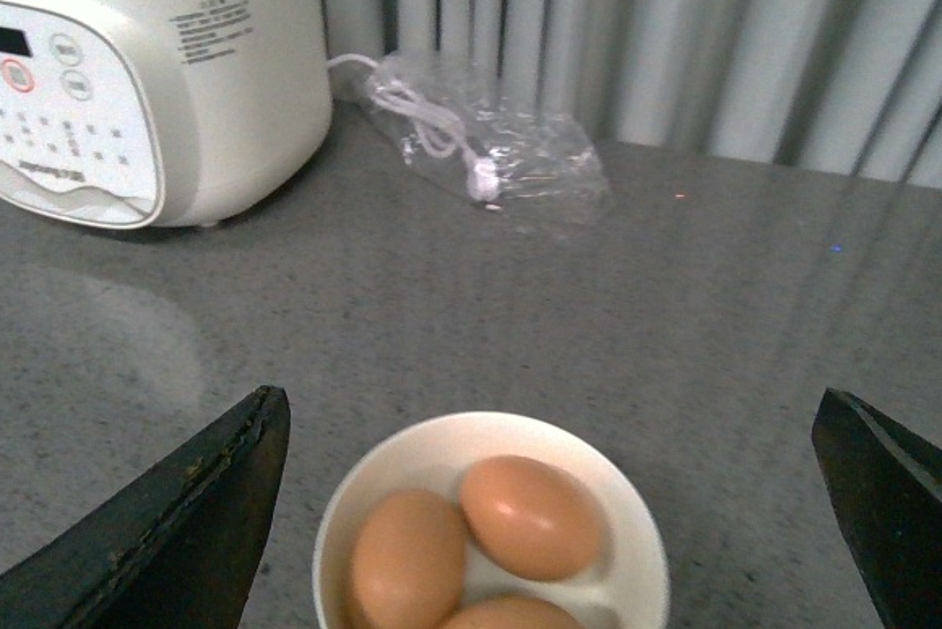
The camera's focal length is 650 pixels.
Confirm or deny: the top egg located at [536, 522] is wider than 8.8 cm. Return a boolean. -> False
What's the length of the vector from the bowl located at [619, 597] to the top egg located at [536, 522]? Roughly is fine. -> 4 cm
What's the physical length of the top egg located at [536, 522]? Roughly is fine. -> 6 cm
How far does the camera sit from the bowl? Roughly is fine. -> 23 cm
